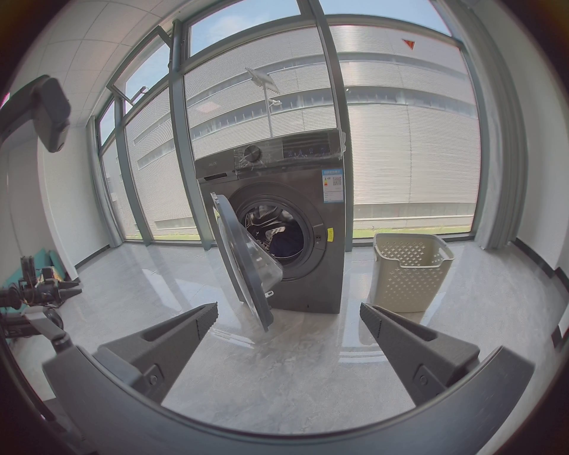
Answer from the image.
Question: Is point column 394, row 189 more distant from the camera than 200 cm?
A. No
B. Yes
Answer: A

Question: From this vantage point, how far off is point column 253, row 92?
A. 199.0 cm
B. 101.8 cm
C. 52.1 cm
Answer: B

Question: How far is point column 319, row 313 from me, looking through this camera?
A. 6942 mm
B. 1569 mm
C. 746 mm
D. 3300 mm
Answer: C

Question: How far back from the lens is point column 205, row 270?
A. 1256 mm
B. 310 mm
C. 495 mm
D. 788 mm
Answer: A

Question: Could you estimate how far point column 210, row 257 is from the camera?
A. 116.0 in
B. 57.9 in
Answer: B

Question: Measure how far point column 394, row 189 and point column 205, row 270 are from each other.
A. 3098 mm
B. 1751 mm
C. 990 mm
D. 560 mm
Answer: B

